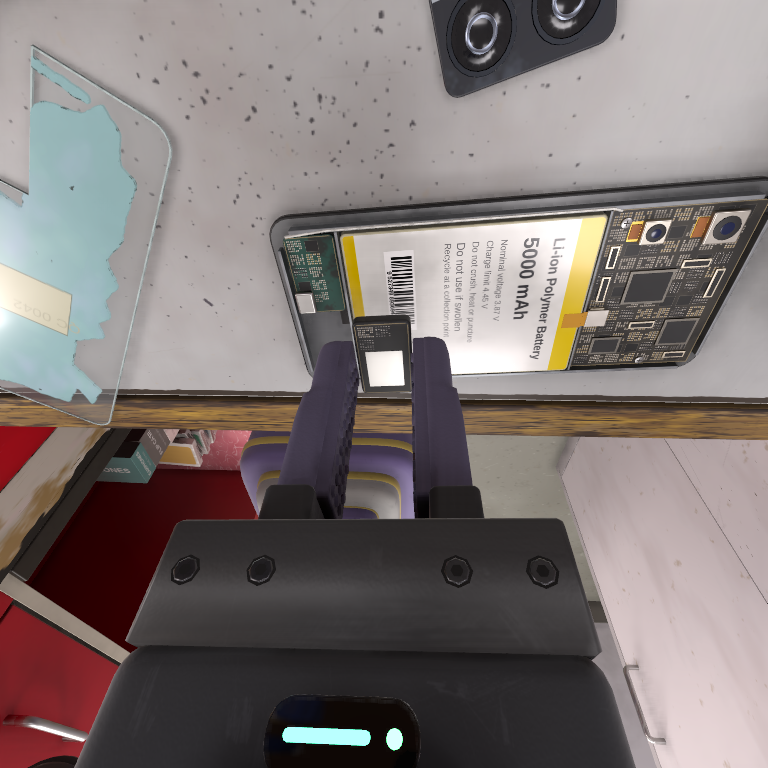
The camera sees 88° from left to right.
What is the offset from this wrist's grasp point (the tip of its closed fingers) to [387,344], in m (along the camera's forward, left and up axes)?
(-0.005, -0.001, 0.004)

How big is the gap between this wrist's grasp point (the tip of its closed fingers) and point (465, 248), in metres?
0.045

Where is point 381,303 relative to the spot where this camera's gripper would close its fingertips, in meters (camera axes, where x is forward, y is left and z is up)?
(0.017, 0.001, 0.021)

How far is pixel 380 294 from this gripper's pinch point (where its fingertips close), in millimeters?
28

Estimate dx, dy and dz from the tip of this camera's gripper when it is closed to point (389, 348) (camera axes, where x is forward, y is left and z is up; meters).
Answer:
(-0.004, -0.002, 0.003)

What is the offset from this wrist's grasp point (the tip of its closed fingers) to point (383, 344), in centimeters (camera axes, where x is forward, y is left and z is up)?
(-0.5, 0.0, 0.4)

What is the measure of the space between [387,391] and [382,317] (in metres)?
0.029

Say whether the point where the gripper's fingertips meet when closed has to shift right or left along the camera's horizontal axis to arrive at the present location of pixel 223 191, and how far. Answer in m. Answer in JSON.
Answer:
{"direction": "left", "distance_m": 0.053}

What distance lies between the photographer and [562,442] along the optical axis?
1.256 m

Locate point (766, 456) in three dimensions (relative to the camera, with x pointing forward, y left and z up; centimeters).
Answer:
(56.5, -54.3, -10.3)

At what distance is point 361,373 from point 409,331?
0.076ft

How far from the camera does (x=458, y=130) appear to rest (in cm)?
11.6

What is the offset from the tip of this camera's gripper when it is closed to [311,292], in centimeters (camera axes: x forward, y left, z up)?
(1.7, 2.7, 2.5)

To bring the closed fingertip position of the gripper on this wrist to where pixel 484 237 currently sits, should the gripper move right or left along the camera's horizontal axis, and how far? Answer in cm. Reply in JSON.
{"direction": "right", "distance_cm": 3.2}

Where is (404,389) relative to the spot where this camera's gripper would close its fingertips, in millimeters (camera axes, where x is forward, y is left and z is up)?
(8, -7, -10)

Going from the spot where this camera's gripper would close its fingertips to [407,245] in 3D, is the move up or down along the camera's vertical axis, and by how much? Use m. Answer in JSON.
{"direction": "up", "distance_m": 0.038}

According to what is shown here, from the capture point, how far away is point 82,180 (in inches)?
5.06

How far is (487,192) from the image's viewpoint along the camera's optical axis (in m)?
0.127

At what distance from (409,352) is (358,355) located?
16 mm

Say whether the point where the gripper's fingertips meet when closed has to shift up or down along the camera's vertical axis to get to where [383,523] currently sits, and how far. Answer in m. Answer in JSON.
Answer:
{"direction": "down", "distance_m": 0.032}
